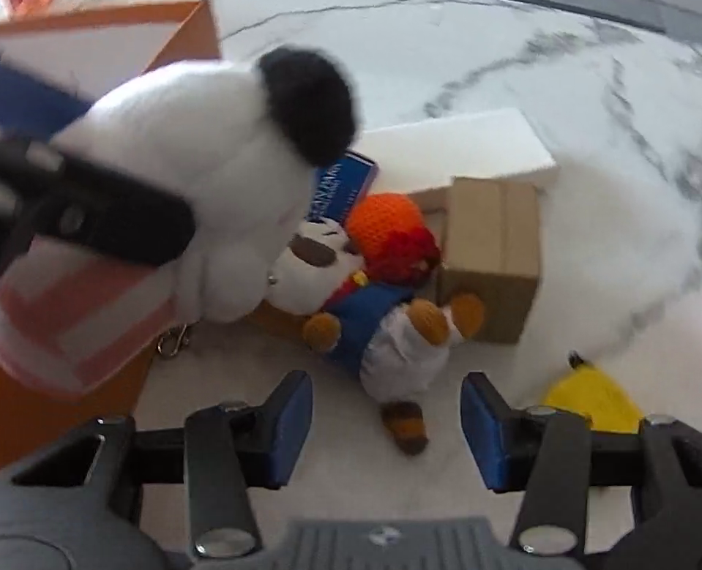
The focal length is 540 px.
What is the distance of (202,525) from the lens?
62 mm

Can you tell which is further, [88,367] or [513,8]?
[513,8]

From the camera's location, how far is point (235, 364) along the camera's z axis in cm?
27.8

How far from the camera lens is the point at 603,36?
0.452 m

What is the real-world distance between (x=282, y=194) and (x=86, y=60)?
0.277 meters

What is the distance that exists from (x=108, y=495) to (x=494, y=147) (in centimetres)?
30.1

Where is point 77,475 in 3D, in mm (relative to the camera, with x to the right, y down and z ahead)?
(-44, 31, 76)

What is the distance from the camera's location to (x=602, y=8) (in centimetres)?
130.8

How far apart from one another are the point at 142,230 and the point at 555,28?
0.483 metres

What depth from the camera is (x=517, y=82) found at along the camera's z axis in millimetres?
408

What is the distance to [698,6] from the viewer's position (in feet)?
4.244

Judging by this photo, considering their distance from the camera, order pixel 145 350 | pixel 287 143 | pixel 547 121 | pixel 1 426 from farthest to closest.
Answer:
1. pixel 547 121
2. pixel 145 350
3. pixel 1 426
4. pixel 287 143

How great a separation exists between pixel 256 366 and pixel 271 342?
16mm

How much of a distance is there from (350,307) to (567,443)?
6.37 inches

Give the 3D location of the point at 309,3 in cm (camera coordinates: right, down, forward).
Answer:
(-4.6, -28.4, 50.5)

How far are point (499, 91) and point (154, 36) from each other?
0.260 metres

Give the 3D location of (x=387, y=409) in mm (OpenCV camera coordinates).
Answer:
(16, 57, 248)

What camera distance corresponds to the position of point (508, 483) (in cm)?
9.1

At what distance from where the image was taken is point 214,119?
12.7 cm

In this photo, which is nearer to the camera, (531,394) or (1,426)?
(1,426)

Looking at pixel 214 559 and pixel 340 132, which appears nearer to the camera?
pixel 214 559

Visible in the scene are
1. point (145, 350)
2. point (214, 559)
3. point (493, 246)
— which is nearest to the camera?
point (214, 559)

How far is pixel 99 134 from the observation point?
118mm
